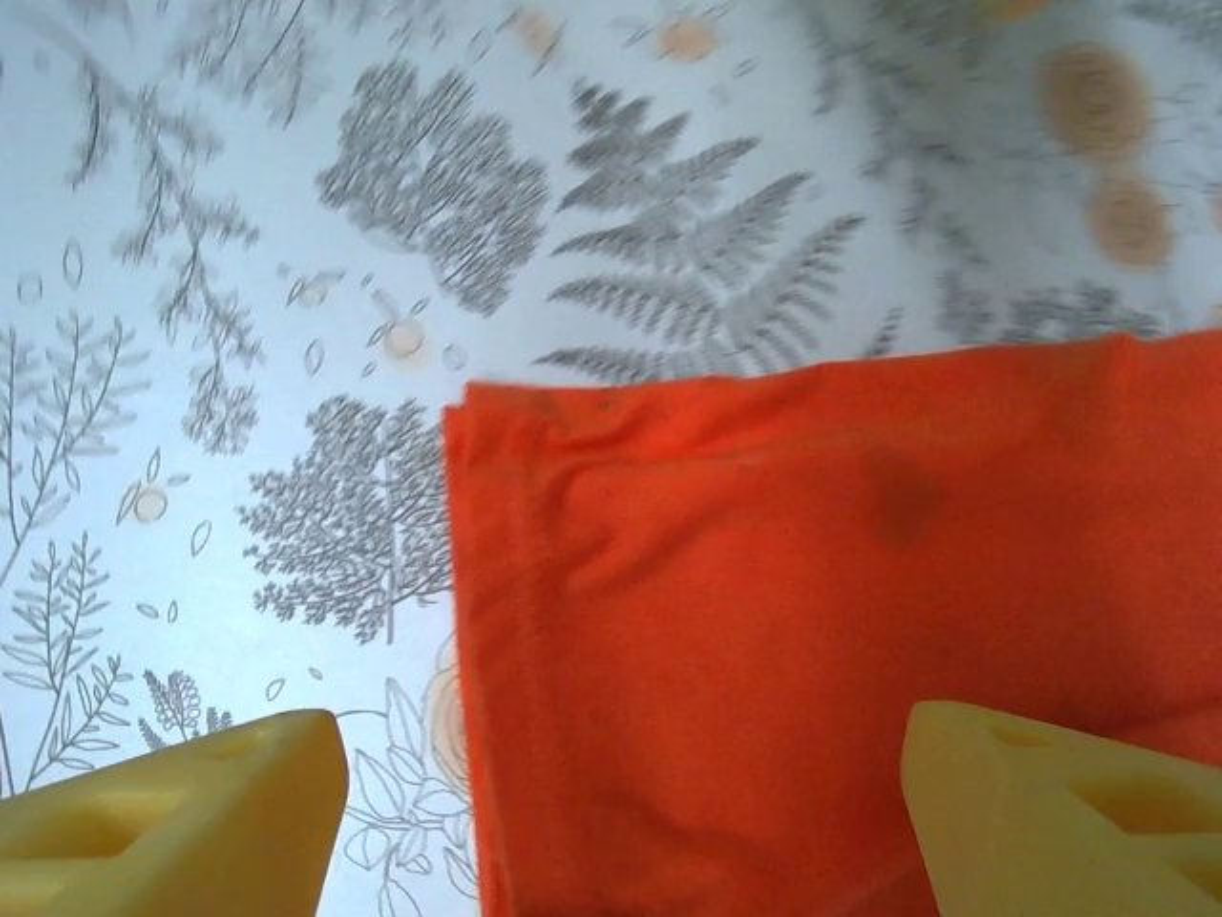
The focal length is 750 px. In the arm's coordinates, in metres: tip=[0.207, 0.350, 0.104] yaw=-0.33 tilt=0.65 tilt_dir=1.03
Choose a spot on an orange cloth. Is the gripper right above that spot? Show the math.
Orange cloth: pixel (718, 577)
Going straight down, the gripper lands at: (568, 679)
Gap right in the picture ≈ 0.036 m
Gap up in the picture ≈ 0.023 m
Picture right, in the arm's axes = (cos(yaw), sin(yaw)) = (cos(-0.33), sin(-0.33)) = (0.946, -0.324)
Picture up, in the arm's axes = (-sin(yaw), cos(yaw)) = (0.324, 0.946)
Move = gap right * picture right + gap up * picture up = 0.036 * (0.946, -0.324) + 0.023 * (0.324, 0.946) = (0.042, 0.010) m
Target = tip + move = (0.207, 0.350) + (0.042, 0.010) = (0.249, 0.360) m
Length of the move = sqrt(0.042^2 + 0.010^2) = 0.043 m
Lined up (within 0.02 m)? 0.043 >= 0.02, so no
